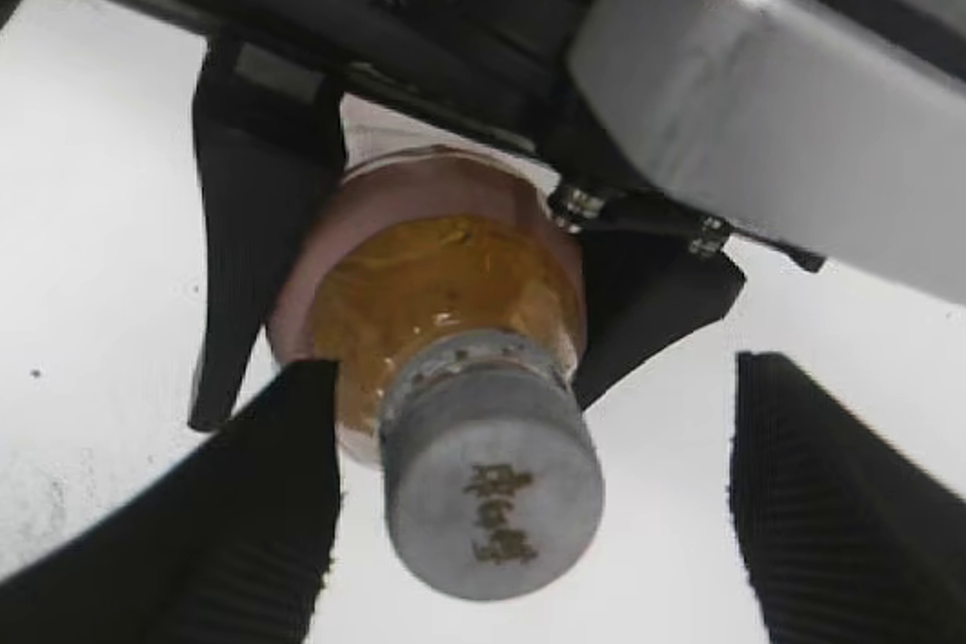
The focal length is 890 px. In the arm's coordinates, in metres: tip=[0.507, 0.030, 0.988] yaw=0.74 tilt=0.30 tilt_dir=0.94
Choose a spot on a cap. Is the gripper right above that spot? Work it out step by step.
Cap: pixel (495, 495)
Spot straight below the gripper: (543, 427)
Gap right in the picture ≈ -0.008 m
Gap up in the picture ≈ -0.005 m
Picture right, in the arm's axes = (cos(yaw), sin(yaw)) = (cos(0.74), sin(0.74)) = (0.738, 0.674)
Picture up, in the arm's axes = (-sin(yaw), cos(yaw)) = (-0.674, 0.738)
Move = gap right * picture right + gap up * picture up = -0.008 * (0.738, 0.674) + (-0.005) * (-0.674, 0.738) = (-0.003, -0.009) m
New position = tip + move = (0.507, 0.030) + (-0.003, -0.009) = (0.504, 0.021) m
Length of the move = sqrt((-0.003)^2 + (-0.009)^2) = 0.009 m
Lined up (within 0.02 m)? 0.009 < 0.02, so yes
